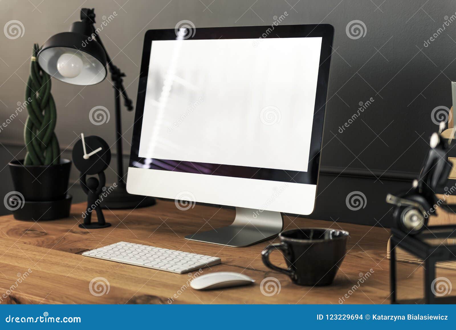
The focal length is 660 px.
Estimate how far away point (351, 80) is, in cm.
146.1
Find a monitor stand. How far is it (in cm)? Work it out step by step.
Location: (243, 229)
Endpoints: (186, 239), (282, 220)
Size in pixels = sqrt((282 - 186)^2 + (239 - 220)^2) = 98 px
Physical size: about 19.5 cm
Depth = focal length * physical size / size in pixels = 660 * 19.5 / 98 = 131.3 cm
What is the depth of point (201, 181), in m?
1.289
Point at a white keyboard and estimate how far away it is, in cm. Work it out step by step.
Location: (154, 257)
Endpoints: (84, 253), (219, 262)
Size in pixels = sqrt((219 - 84)^2 + (262 - 253)^2) = 135 px
Physical size: about 23.4 cm
Depth = focal length * physical size / size in pixels = 660 * 23.4 / 135 = 114.4 cm
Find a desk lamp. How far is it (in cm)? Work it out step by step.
Location: (87, 71)
Endpoints: (71, 26), (135, 206)
Size in pixels = sqrt((135 - 71)^2 + (206 - 26)^2) = 191 px
Physical size: about 42.1 cm
Depth = focal length * physical size / size in pixels = 660 * 42.1 / 191 = 145.5 cm
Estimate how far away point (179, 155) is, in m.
1.320
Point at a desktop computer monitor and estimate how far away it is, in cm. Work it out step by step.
Location: (232, 123)
Endpoints: (205, 241), (256, 28)
Size in pixels = sqrt((256 - 205)^2 + (241 - 28)^2) = 219 px
Physical size: about 42.3 cm
Depth = focal length * physical size / size in pixels = 660 * 42.3 / 219 = 127.5 cm
